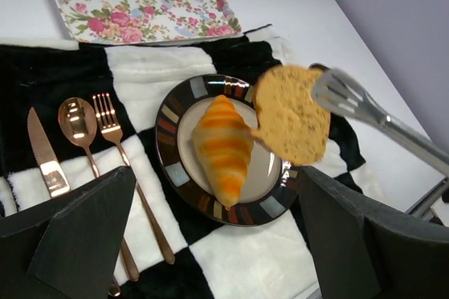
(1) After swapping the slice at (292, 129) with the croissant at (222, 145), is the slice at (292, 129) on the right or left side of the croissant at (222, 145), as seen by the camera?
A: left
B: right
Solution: A
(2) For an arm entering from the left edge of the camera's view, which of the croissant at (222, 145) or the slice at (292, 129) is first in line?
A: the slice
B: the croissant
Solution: B
